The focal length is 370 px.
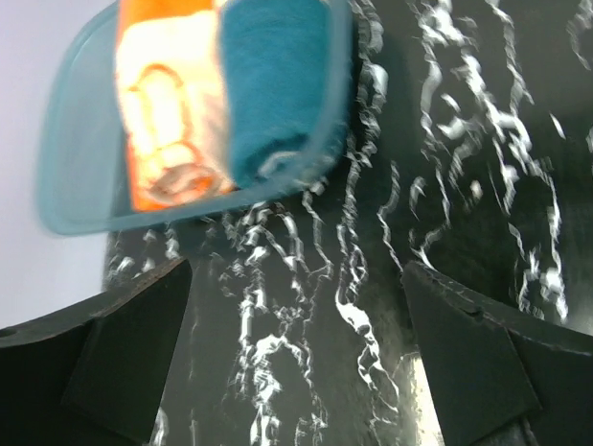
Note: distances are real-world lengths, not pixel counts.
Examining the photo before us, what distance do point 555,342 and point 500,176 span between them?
0.193 m

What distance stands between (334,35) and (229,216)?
0.185 meters

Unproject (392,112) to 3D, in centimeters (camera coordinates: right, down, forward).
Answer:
(7.4, -8.5, 28.7)

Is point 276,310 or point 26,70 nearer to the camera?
point 276,310

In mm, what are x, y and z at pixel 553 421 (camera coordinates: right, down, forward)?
(45, 34, 63)

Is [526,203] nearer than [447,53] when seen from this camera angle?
Yes

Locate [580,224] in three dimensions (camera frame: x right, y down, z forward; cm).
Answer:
(16.3, 0.1, 21.0)

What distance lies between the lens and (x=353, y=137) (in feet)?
0.989

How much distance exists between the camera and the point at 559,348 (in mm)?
67

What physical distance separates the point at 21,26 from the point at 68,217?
0.234 metres

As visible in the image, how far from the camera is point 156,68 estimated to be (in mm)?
300

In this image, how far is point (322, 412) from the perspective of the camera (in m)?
0.269

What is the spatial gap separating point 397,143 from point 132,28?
0.782 feet

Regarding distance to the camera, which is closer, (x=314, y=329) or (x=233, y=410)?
(x=314, y=329)

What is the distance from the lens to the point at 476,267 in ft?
0.770

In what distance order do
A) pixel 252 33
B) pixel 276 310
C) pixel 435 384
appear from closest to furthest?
pixel 435 384 → pixel 252 33 → pixel 276 310

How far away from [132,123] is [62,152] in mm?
202

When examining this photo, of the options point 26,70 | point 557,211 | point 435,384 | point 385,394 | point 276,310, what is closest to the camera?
point 435,384

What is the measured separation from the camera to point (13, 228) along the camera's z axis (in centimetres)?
40.8

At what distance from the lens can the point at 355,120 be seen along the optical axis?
30.3 cm

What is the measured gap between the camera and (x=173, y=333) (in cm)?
13.3

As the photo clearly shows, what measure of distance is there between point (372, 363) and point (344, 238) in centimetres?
9.2

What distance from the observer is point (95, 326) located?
83 mm
